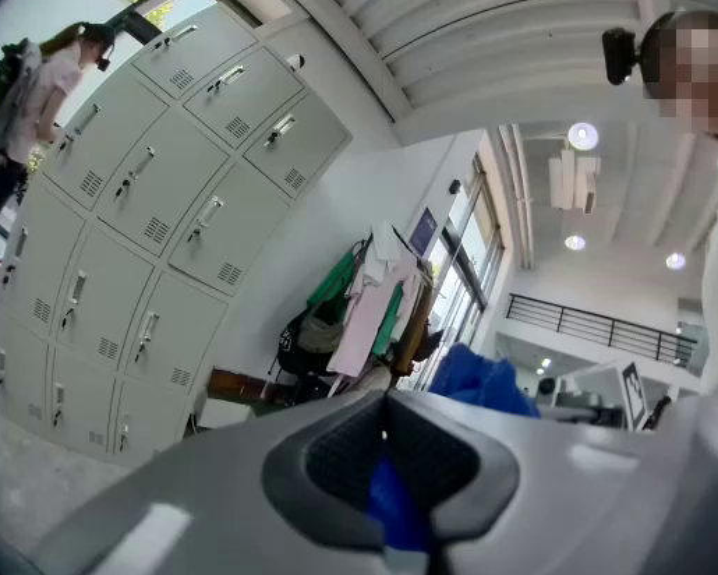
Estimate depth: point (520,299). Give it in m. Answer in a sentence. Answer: The camera is separated from point (520,299) by 4.88 metres.
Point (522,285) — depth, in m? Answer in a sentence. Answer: From the lens, point (522,285) is about 4.95 metres away.
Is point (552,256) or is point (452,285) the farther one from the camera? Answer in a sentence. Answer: Of point (552,256) and point (452,285), the camera is farther from point (552,256).
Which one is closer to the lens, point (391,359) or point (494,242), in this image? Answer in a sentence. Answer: From the camera's viewpoint, the closer of point (391,359) and point (494,242) is point (391,359).
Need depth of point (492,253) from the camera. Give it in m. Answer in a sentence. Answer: Looking through the camera, point (492,253) is about 4.51 metres away.
